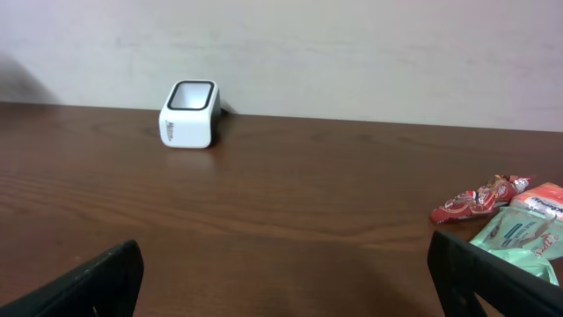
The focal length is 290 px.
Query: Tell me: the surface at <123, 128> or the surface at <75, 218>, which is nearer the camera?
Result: The nearer one is the surface at <75, 218>.
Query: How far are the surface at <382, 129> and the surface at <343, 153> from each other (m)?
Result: approx 0.135 metres
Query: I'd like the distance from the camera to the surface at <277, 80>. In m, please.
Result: I'd say 0.589 metres.
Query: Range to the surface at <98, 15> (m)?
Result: That's 0.569 metres.
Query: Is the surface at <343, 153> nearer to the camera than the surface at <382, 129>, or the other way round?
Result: The surface at <343, 153> is closer.
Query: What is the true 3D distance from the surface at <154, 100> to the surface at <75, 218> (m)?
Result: It's about 0.361 metres.
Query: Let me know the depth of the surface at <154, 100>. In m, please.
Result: I'd say 0.647 metres.
